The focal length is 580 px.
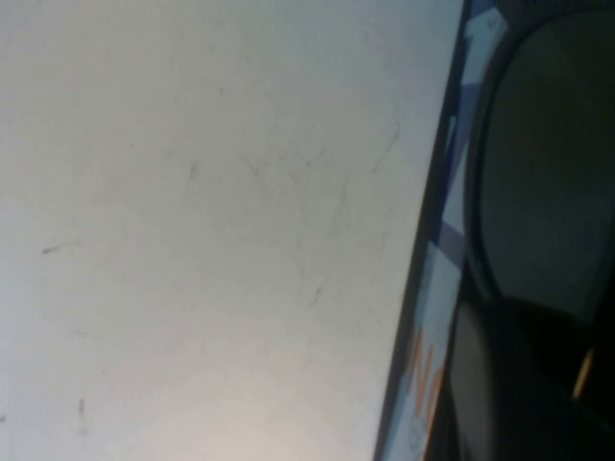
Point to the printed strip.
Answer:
(430,327)

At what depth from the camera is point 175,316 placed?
0.539 feet

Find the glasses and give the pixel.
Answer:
(543, 163)

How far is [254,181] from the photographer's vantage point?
157 mm

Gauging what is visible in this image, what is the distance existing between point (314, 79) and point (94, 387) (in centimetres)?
10.6

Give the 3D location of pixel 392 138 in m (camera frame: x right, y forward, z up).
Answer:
(0.023, 0.155, 0.028)

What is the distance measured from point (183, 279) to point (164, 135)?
3.9 cm

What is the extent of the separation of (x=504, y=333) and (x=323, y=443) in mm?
96

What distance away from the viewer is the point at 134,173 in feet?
0.515

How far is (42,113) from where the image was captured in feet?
0.506

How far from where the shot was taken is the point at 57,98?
15.4cm

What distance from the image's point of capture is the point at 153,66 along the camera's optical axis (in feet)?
0.499

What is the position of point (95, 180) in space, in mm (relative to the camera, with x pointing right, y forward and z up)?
(-56, 157, 17)

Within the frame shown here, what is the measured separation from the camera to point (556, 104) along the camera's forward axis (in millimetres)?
127

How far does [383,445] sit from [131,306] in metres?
0.083

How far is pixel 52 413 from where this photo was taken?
0.170 metres
